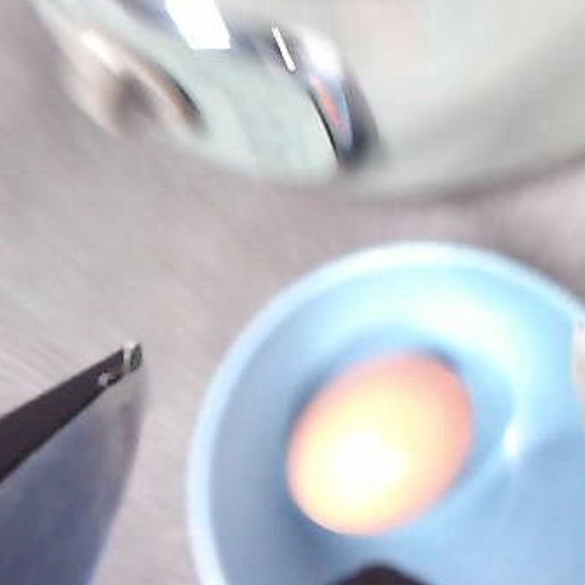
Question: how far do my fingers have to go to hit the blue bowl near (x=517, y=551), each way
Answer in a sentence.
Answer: In the end effector's own frame, reaching the blue bowl takes a move of 1.7 inches to the right, 4.0 inches down and 2.4 inches forward.

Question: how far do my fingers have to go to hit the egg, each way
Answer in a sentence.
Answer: In the end effector's own frame, reaching the egg takes a move of 0.1 inches to the right, 2.7 inches down and 2.6 inches forward.

